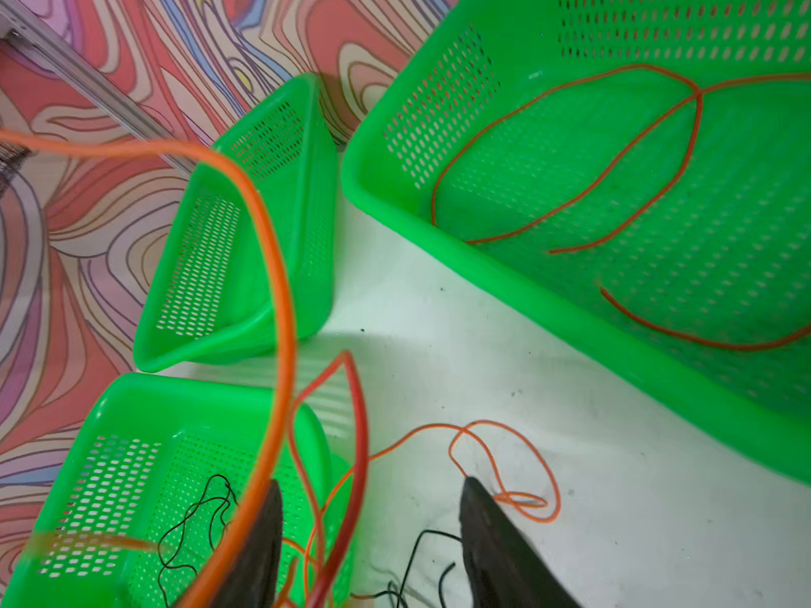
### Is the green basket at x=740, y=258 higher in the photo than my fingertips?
yes

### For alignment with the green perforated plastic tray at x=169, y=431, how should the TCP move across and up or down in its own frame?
left by 24.5 centimeters and down by 24.6 centimeters

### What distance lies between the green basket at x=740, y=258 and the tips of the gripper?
25.9 centimeters

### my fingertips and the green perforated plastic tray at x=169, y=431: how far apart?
43.4 centimeters

